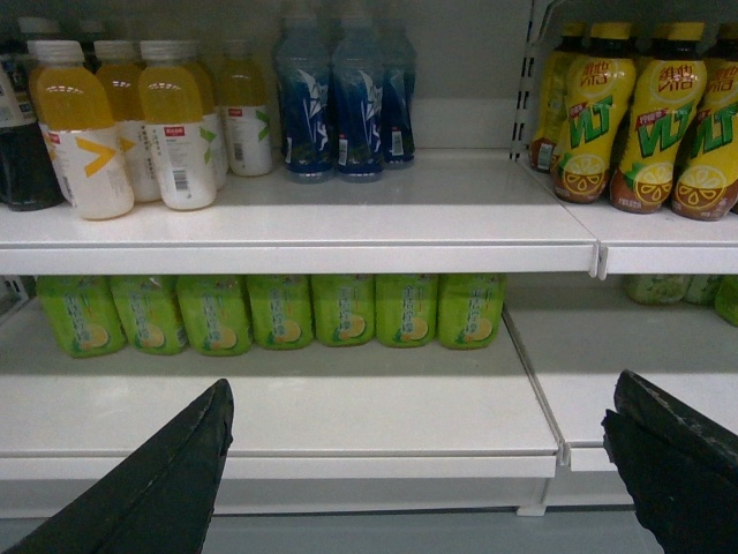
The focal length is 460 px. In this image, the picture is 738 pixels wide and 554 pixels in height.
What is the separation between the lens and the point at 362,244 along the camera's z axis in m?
0.494

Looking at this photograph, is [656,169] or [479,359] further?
[479,359]

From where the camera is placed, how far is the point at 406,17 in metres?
0.675

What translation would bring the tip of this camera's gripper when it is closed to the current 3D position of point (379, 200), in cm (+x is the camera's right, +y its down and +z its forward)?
(-0.5, -13.3, 50.4)

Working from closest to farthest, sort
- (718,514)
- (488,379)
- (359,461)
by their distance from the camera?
1. (718,514)
2. (359,461)
3. (488,379)

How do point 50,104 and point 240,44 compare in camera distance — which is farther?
point 240,44

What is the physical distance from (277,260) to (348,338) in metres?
0.278

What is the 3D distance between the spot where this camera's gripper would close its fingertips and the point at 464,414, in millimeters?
565

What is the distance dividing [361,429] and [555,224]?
35.6 cm

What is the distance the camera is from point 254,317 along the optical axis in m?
0.702

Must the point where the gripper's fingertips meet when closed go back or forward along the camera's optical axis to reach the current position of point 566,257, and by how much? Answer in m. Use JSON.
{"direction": "forward", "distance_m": 0.391}

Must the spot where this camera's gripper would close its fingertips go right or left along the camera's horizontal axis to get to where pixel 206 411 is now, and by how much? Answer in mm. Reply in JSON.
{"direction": "left", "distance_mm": 41}

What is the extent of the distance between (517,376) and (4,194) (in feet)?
2.374

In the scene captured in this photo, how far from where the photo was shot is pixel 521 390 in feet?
2.201

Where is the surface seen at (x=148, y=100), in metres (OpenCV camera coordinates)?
(-0.252, -0.202, 0.505)

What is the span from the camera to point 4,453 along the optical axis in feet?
1.896

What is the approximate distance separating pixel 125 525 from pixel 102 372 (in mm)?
744

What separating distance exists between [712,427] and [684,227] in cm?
54.3

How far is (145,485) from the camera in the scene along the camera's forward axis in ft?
0.225

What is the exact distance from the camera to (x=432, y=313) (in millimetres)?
719

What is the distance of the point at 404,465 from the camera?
58.3cm

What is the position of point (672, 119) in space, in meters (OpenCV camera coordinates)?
(0.328, -0.182, 0.506)

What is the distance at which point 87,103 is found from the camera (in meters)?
0.483

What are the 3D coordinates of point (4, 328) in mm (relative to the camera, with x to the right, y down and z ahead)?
(-648, 78, 795)

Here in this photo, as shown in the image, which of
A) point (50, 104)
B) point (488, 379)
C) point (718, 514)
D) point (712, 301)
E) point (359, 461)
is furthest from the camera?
point (712, 301)

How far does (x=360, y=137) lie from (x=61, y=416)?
0.559 m

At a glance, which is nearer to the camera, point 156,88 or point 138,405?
point 156,88
